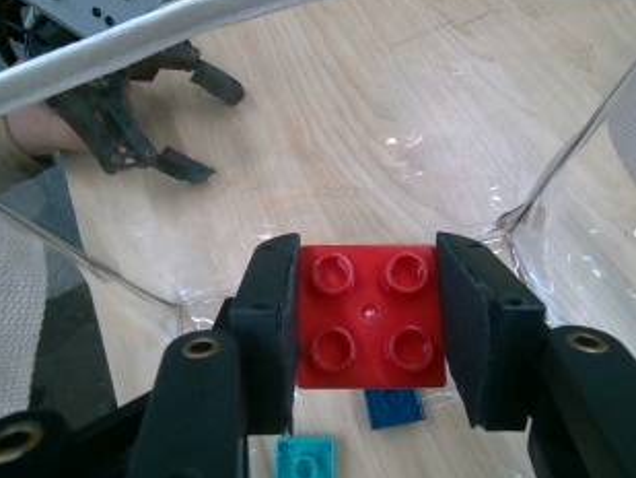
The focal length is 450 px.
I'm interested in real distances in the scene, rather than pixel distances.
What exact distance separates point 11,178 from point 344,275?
0.34m

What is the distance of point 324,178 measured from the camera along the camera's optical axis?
0.33 metres

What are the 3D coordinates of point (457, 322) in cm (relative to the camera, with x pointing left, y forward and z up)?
(-2.8, 8.7, -1.6)

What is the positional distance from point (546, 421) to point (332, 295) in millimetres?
48

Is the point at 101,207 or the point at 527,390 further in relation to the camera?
the point at 101,207

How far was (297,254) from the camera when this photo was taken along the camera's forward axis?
9.9cm

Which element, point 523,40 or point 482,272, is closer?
point 482,272

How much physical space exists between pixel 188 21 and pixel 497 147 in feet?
0.88

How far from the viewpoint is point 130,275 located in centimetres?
32.1

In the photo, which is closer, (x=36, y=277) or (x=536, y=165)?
(x=36, y=277)

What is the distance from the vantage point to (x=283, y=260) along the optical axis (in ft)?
0.30

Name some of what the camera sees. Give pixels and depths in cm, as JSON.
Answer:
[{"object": "red four-stud brick", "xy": [369, 318], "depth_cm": 9.9}, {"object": "blue brick", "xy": [396, 406], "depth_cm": 25.5}, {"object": "teal brick", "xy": [305, 460], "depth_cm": 24.4}]

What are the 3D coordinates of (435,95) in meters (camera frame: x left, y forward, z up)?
(-0.093, 0.351, 0.114)

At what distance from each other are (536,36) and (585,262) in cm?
19.9

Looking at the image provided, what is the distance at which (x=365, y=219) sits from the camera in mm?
317

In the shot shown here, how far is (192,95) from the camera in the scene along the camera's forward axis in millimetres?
378

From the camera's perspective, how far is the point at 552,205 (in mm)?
306

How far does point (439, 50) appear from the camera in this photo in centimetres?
36.8
